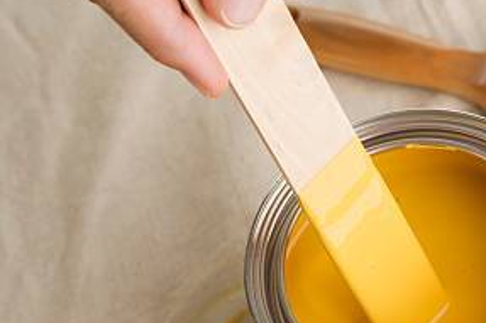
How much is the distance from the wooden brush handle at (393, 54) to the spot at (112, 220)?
13.0 cm
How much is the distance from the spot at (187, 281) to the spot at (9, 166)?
9.2 cm
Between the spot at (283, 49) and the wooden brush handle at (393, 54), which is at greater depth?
the wooden brush handle at (393, 54)
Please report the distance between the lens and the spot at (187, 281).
68.2 cm
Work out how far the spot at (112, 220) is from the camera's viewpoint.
69.4 cm
